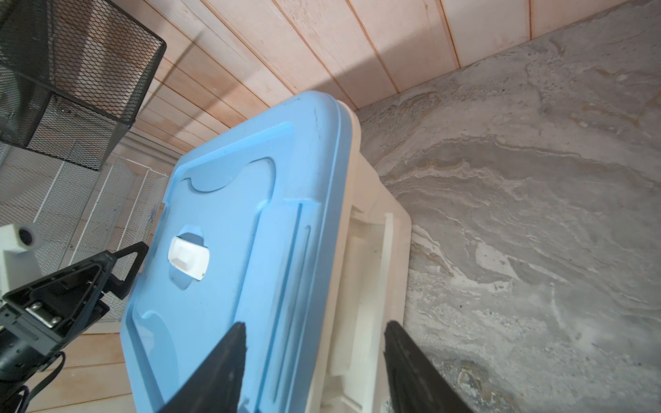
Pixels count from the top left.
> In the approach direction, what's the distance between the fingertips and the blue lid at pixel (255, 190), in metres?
0.089 metres
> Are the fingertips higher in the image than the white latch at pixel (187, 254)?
No
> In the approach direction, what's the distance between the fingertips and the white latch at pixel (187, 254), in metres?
0.107 metres
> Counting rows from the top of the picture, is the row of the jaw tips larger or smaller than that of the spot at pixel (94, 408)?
Smaller
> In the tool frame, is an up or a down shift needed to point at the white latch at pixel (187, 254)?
Down
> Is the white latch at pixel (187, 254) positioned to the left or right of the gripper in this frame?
Left
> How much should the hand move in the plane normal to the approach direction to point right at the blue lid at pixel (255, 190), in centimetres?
Left by 3.9 centimetres, then up by 2.1 centimetres
